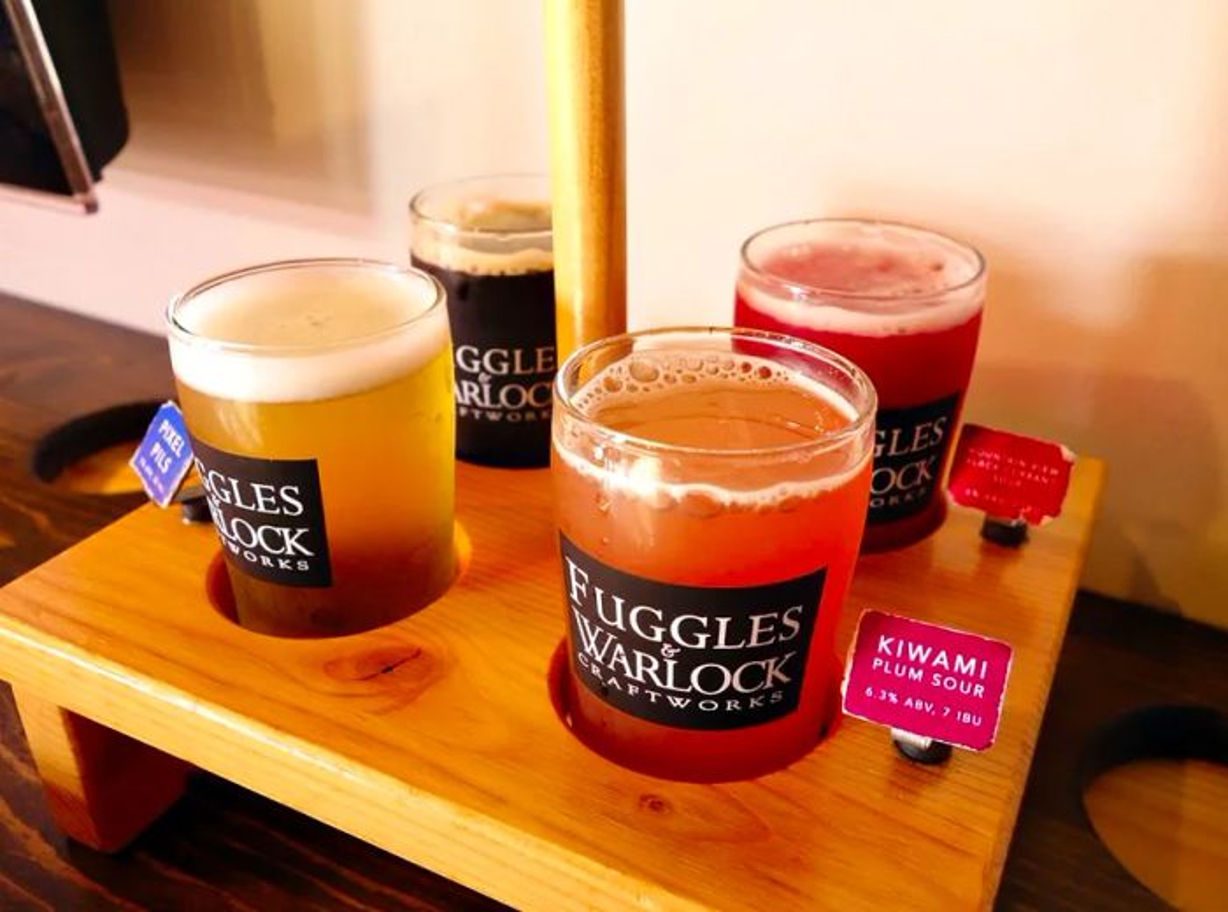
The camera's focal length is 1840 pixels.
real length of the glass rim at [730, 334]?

about 6.4cm

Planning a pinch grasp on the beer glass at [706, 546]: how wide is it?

about 5.9cm

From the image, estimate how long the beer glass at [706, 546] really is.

about 9.0cm

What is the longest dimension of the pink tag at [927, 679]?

about 3.1cm

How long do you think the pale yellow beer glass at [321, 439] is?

about 8.3cm

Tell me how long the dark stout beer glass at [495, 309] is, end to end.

about 7.4cm

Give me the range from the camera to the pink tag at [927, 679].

about 37.1cm

